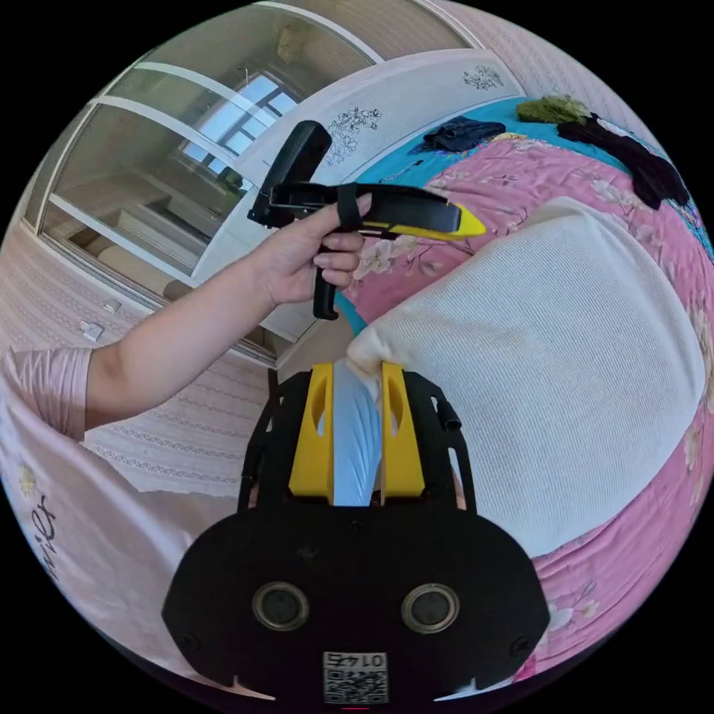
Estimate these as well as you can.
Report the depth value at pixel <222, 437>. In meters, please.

Approximately 0.812 meters.

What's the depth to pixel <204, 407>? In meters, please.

Approximately 0.821 meters.

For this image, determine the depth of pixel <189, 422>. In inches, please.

Approximately 28.3 inches.

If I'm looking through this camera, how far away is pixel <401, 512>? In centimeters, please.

Approximately 4.7 centimeters.

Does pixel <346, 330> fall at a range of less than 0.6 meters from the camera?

No.

